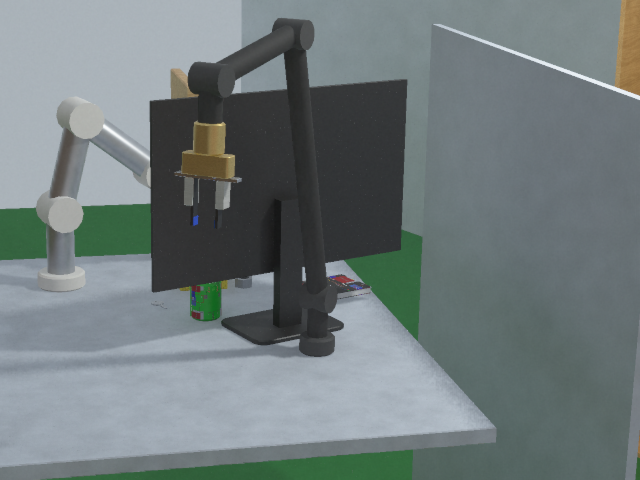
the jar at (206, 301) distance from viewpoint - 2.86 meters
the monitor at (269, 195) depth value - 2.76 meters
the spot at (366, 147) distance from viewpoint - 2.87 meters
